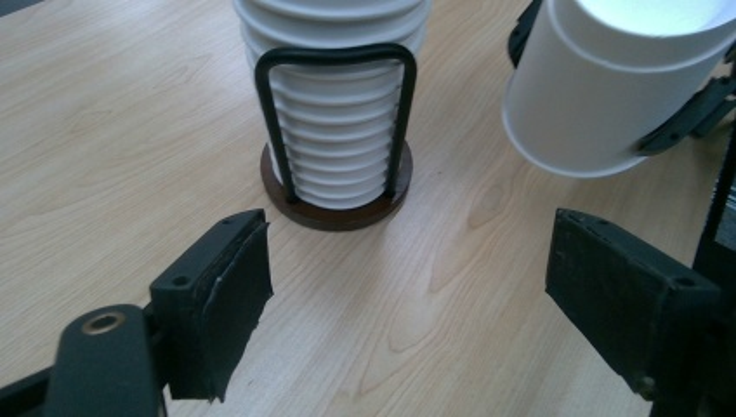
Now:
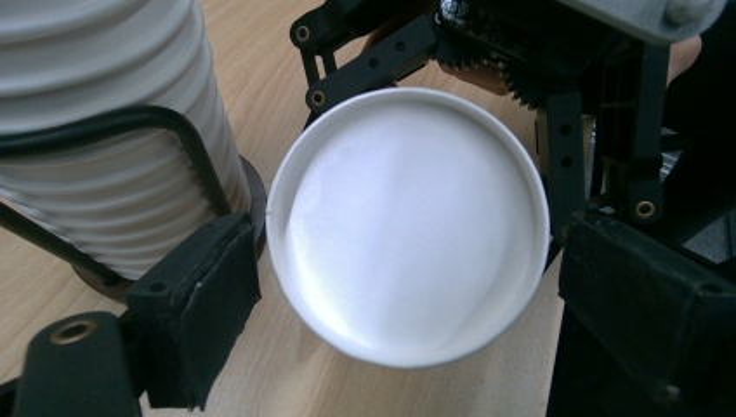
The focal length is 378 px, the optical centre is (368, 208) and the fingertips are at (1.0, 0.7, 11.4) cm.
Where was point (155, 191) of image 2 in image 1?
[364, 118]
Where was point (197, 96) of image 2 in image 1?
[417, 47]
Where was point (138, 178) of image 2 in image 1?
[360, 103]
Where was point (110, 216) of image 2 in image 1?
[327, 131]
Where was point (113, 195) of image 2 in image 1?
[341, 112]
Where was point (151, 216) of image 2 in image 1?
[352, 139]
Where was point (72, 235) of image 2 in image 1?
[293, 144]
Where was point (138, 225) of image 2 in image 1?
[340, 144]
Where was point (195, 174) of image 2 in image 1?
[395, 111]
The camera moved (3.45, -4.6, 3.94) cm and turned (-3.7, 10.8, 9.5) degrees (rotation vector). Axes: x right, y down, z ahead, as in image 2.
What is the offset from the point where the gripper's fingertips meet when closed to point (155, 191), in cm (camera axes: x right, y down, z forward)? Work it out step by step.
Match in image 1: (364, 118)
Lens distortion: small
With the camera's turn undone = (364, 118) rotated by (3.7, -10.8, -9.5) degrees = (274, 97)
Disparity in x = 274 - 155 = 119 px
Pixels from centre = 274 - 368 = -94 px
Depth = (focal length * move right - pixels from centre * move ahead) / disparity = (378 * 3.45 - (-94) * 3.94) / 119 = (1304.1 - (-370.36)) / 119 = 1674.46 / 119 = 14.1 cm
Right of the camera = (x - centre x) * depth / focal length = (155 - 368) * 14.1 / 378 = -7.9 cm
Down from the camera = (y - centre y) * depth / focal length = (191 - 208) * 14.1 / 378 = -0.6 cm
Offset = (right, down, depth) - fingertips = (-7.9, -0.6, 14.1) - (1.0, 0.7, 11.4) = (-8.9, -1.3, 2.7) cm
Is that point where the fingertips would close? no
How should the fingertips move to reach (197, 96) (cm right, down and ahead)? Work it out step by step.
Match in image 1: (417, 47)
Lens distortion: small
With the camera's turn undone = (417, 47) rotated by (3.7, -10.8, -9.5) degrees = (316, 17)
Disparity in x = 316 - 197 = 119 px
Pixels from centre = 316 - 368 = -52 px
Depth = (focal length * move right - pixels from centre * move ahead) / disparity = (378 * 3.45 - (-52) * 3.94) / 119 = (1304.1 - (-204.88)) / 119 = 1508.98 / 119 = 12.7 cm
Right of the camera = (x - centre x) * depth / focal length = (197 - 368) * 12.7 / 378 = -5.7 cm
Down from the camera = (y - centre y) * depth / focal length = (96 - 208) * 12.7 / 378 = -3.8 cm
Offset = (right, down, depth) - fingertips = (-5.7, -3.8, 12.7) - (1.0, 0.7, 11.4) = (-6.7, -4.5, 1.3) cm
Is that point where the fingertips would close? no
